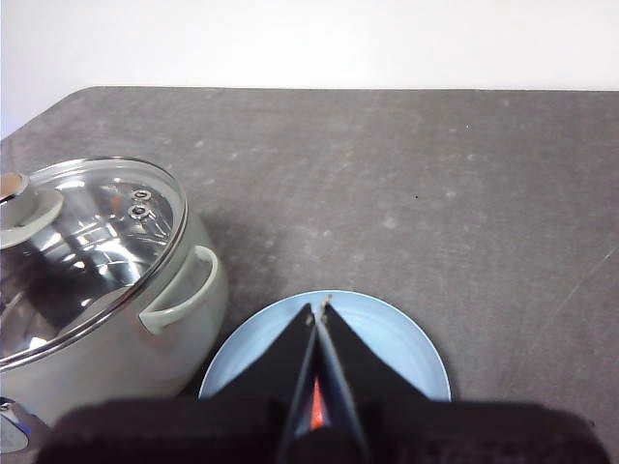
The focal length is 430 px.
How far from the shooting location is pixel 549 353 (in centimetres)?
36.7

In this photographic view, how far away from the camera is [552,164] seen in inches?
21.39

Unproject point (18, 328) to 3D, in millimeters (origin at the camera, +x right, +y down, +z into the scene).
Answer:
(-280, 92, 410)

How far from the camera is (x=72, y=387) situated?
0.295 m

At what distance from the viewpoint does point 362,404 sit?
75 millimetres

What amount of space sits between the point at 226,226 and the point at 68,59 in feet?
2.254

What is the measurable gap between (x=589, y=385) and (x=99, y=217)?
0.464 meters

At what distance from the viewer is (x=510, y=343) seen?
37.9 centimetres

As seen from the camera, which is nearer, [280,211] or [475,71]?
[280,211]

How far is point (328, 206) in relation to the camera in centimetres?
55.1

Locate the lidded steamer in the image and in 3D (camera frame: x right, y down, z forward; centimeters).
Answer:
[96, 281], at (-23.2, 5.4, 46.1)

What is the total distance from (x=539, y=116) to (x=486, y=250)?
0.931 ft

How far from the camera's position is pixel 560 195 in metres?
0.501

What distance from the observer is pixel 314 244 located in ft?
1.658

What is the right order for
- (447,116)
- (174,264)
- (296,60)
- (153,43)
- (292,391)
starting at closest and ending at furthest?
(292,391), (174,264), (447,116), (296,60), (153,43)

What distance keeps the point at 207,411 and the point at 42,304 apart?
17.93 inches

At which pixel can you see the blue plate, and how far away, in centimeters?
(406,337), 38.3 centimeters

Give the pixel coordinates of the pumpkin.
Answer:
[317,402]

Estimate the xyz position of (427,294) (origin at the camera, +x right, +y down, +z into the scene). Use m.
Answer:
(0.108, 0.063, 0.430)

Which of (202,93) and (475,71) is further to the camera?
(202,93)
